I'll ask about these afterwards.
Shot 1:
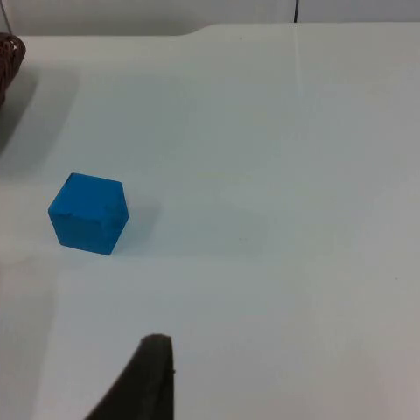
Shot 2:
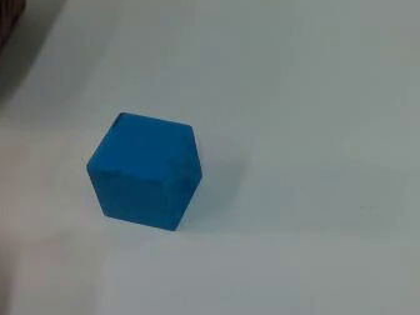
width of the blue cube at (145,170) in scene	0.073 meters.
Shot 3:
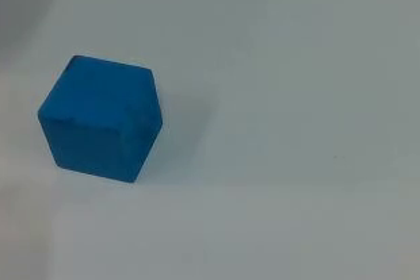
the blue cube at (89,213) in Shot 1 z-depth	0.449 meters.
